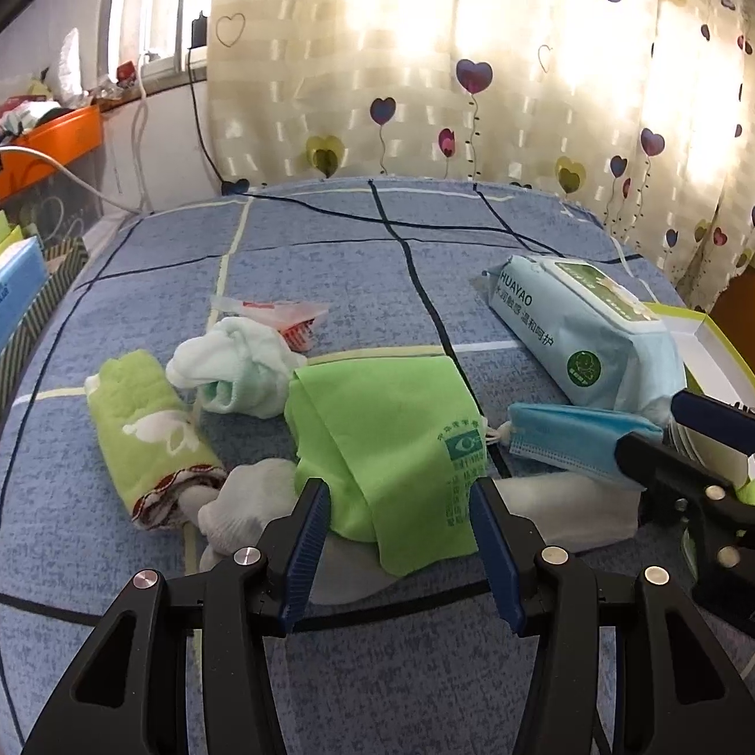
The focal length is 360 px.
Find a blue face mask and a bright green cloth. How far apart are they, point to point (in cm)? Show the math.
Blue face mask: pixel (564, 436), depth ≈ 16.5 cm
Bright green cloth: pixel (390, 431), depth ≈ 13.9 cm
Difference in the image plane ≈ 8.7 cm
Depth difference = 16.5 − 13.9 = 2.6 cm
Total distance = √(difference in the image plane² + depth difference²) = √(8.7² + 2.6²) = 9.1 cm
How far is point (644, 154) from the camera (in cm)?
50.5
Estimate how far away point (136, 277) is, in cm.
26.8
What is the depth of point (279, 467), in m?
0.14
